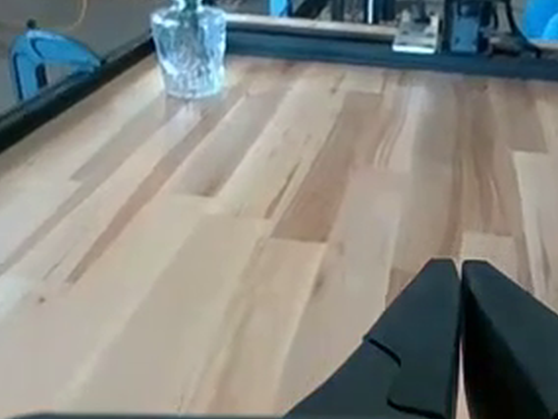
What depth does the camera see the surface at (370, 355) at? Answer in mm. No need to be exact. Roughly 70 mm from the viewpoint.
what is distance of the surface at (242, 48) to the camera
Answer in mm. No need to be exact. Approximately 788 mm.
i need the depth for the surface at (126, 388)
Answer in mm. No need to be exact. 329 mm from the camera.
What's the 3D distance the surface at (519, 164) to the surface at (126, 388)? Answer in mm. No need to be exact. They're about 356 mm apart.
In terms of distance to the camera, which is greater: the surface at (114, 410) or the surface at (264, 156)? The surface at (264, 156), it's more distant.
How far from the camera would you say the surface at (344, 280) is? Answer in mm. No need to be exact. Close to 392 mm.
Compute the norm of the vector from the surface at (370, 355) to the surface at (242, 48). Answer in mm. No need to be exact. 750 mm or so.
What's the distance from my viewpoint to the surface at (519, 164)? Answer in mm. No need to be exact. Close to 517 mm.
